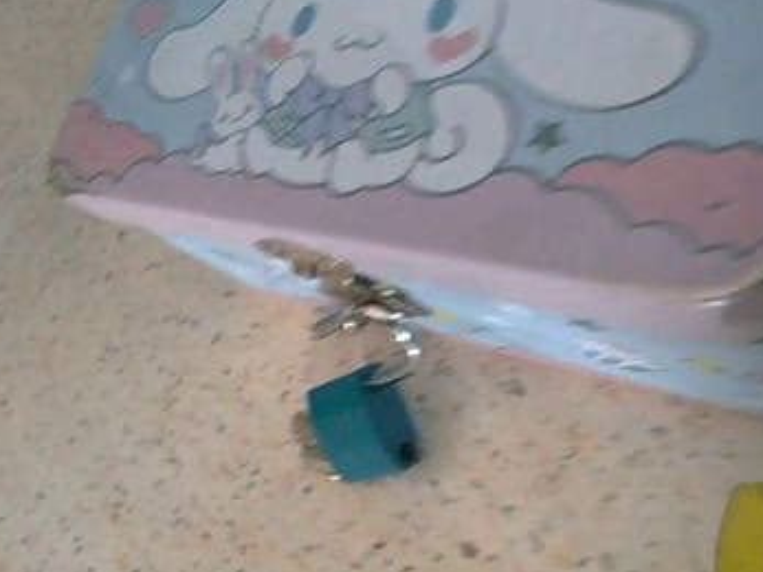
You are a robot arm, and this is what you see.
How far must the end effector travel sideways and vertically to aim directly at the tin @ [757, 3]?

Move 5.9 cm to the right and 4.5 cm up.

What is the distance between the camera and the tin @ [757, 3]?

About 11.8 cm.

